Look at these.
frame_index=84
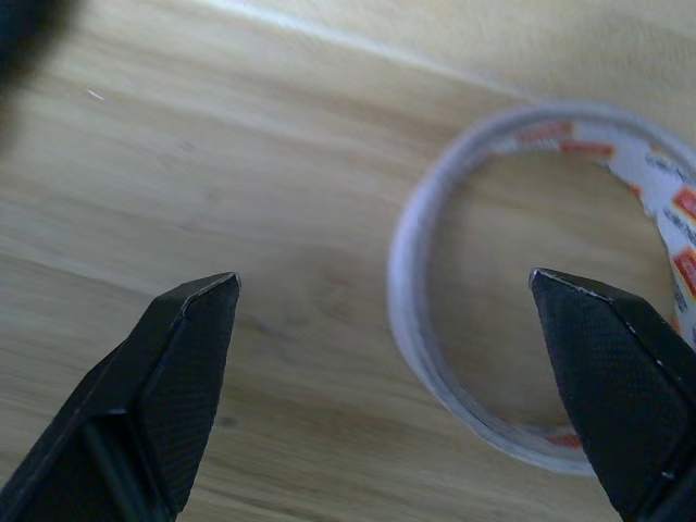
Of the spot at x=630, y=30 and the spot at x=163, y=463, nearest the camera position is the spot at x=163, y=463.
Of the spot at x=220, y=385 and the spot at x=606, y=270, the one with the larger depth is the spot at x=606, y=270.
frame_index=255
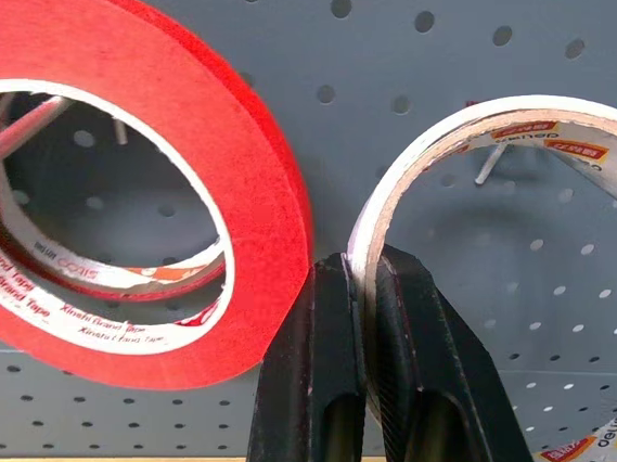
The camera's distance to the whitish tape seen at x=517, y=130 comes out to 0.09 m.
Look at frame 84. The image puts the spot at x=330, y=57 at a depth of 0.13 m.
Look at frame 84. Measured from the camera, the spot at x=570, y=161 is 0.13 m away.
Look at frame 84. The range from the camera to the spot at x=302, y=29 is 0.13 m.
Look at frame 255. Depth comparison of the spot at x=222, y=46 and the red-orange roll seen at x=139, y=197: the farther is the red-orange roll seen at x=139, y=197.
